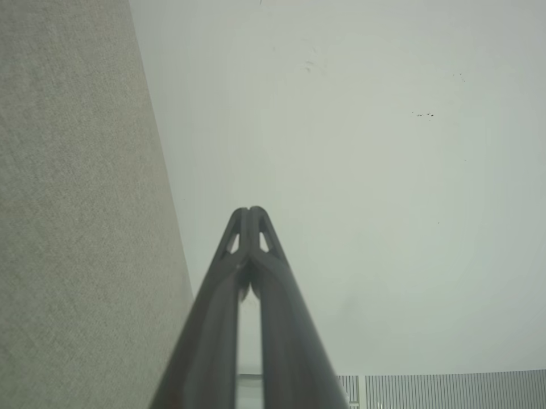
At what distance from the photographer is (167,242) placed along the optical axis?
1.290 feet

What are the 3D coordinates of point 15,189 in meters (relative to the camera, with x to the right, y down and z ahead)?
(-0.145, -0.008, 0.145)

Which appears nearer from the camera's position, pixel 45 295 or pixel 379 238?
pixel 45 295

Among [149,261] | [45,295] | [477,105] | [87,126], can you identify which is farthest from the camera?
[477,105]

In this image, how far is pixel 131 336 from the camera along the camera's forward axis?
0.927 ft

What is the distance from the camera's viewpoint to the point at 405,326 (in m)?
0.97

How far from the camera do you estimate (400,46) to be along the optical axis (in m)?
0.51

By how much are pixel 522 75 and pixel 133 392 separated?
842 mm

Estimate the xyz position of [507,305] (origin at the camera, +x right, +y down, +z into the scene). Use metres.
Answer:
(0.768, 0.332, 0.915)

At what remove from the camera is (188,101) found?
0.55 metres

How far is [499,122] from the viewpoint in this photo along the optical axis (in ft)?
2.00

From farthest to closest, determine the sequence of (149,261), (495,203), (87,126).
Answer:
(495,203) > (149,261) > (87,126)

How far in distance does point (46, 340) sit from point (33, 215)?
0.08 metres

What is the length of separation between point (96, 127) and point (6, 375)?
0.585 ft

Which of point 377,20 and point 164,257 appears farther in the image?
point 377,20

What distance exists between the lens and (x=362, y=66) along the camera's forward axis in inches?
20.84

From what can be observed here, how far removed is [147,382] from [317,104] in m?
0.54

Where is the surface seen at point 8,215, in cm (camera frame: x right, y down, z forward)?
(-14.5, 0.6, 14.1)

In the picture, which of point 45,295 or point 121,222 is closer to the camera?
point 45,295

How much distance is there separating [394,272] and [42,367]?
35.51 inches

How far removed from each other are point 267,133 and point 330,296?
0.61 m

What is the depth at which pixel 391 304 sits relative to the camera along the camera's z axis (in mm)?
926

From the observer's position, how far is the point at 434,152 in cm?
64.6
